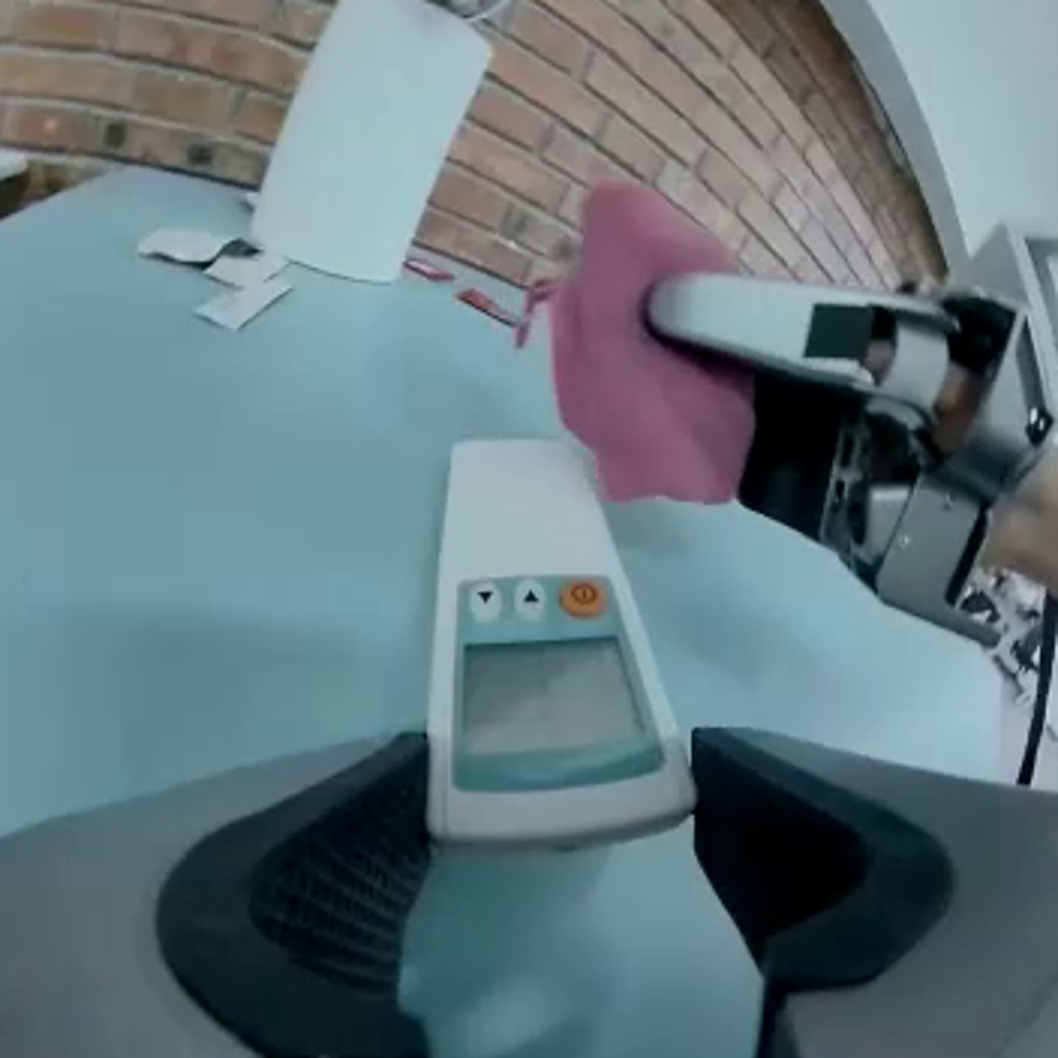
Estimate the remote control's real width, not how big it looks in the image. I need it in meters. Answer: Roughly 0.051 meters
I want to know how far the remote control is from the camera. I need it in meters. Answer: Roughly 0.101 meters
How distant is the cloth at (635, 344) from the remote control at (530, 656)? I need it in meters. Answer: Roughly 0.119 meters
